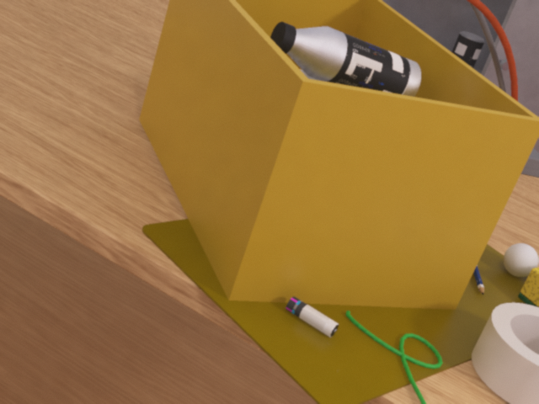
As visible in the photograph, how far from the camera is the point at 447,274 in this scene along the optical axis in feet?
2.871

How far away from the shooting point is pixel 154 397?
1.753 meters

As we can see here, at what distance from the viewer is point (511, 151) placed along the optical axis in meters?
0.817

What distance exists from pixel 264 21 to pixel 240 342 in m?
1.087

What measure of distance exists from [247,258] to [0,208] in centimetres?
157.6

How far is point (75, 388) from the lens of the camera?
5.600 ft

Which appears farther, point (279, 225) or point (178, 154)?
point (178, 154)

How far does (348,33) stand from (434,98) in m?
0.211

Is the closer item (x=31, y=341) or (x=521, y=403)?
(x=521, y=403)

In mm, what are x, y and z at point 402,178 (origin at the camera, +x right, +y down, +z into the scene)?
(121, -21, 788)

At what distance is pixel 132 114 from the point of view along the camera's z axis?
1.107 meters

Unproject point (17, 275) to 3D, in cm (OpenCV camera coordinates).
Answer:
(-57.7, 16.8, 197.4)

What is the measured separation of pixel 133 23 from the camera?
144.1cm

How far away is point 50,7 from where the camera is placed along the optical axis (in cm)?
138.4

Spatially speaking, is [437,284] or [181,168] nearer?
[437,284]

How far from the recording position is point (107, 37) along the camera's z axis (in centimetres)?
134.2

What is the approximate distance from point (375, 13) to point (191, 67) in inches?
10.97
